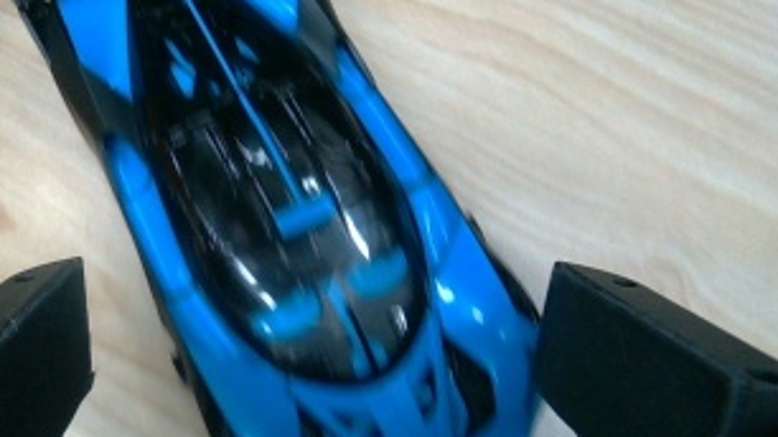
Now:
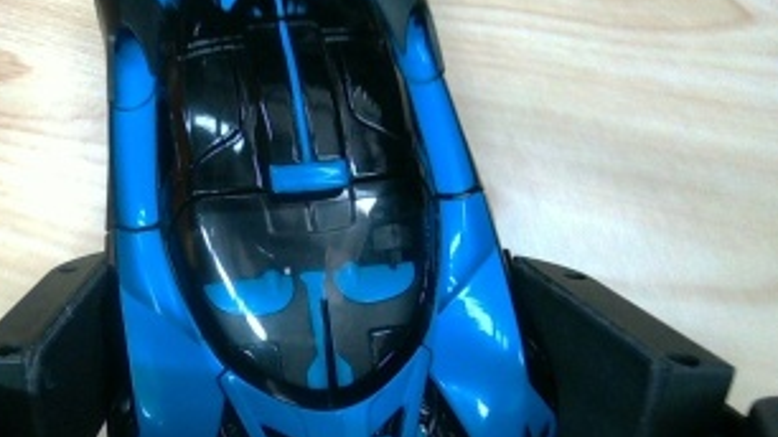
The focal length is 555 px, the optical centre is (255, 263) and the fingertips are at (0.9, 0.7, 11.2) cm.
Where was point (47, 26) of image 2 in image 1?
[39, 182]
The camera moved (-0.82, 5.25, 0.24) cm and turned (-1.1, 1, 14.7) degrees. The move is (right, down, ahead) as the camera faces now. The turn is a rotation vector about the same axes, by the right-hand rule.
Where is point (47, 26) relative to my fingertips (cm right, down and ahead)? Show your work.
Same point in image 1: (39, 182)
Lens distortion: small
Corrected for the turn = (39, 182) rotated by (1.1, -1, -14.7) degrees = (12, 230)
Shift in y = 230 - 26 = 204 px
Pixels from centre = 230 - 263 = -33 px
Depth = (focal length * move down - pixels from centre * move ahead) / shift = (555 * 5.25 - (-33) * 0.24) / 204 = (2913.75 - (-7.92)) / 204 = 2921.67 / 204 = 14.3 cm
Right of the camera = (x - centre x) * depth / focal length = (47 - 255) * 14.3 / 555 = -5.4 cm
Down from the camera = (y - centre y) * depth / focal length = (26 - 263) * 14.3 / 555 = -6.1 cm
Offset = (right, down, depth) - fingertips = (-5.4, -6.1, 14.3) - (0.9, 0.7, 11.2) = (-6.3, -6.8, 3.1) cm
Between the fingers? no
